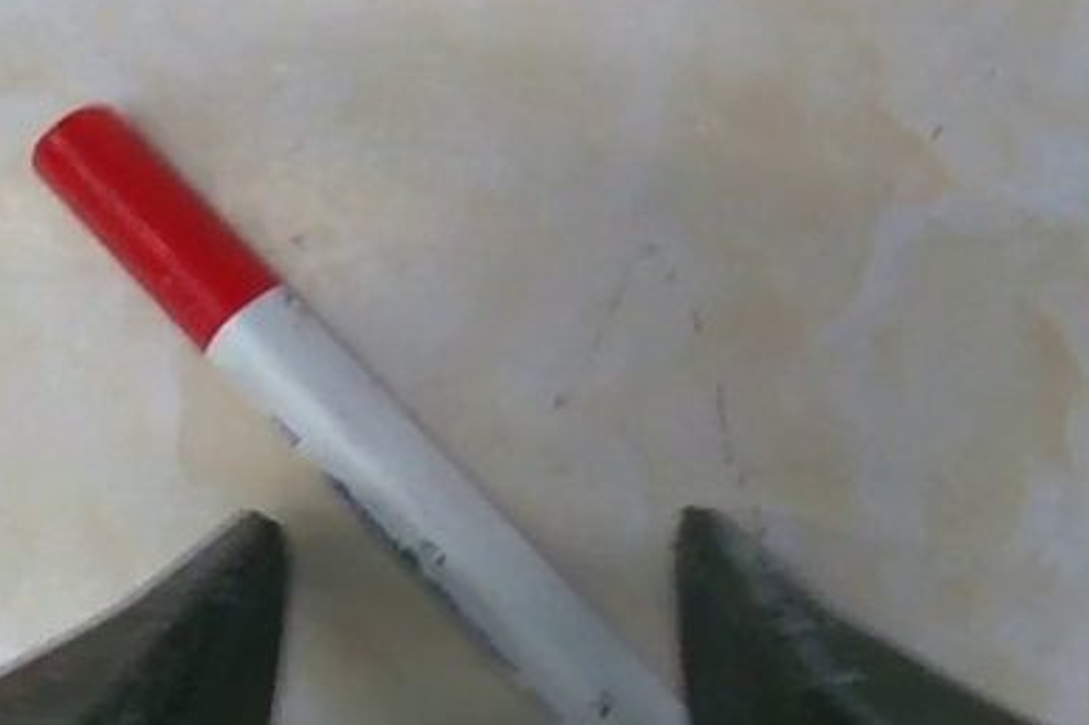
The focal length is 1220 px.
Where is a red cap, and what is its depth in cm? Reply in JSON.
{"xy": [102, 165], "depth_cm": 14.3}
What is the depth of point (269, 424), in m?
0.151
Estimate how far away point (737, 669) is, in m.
0.116
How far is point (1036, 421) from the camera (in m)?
0.152
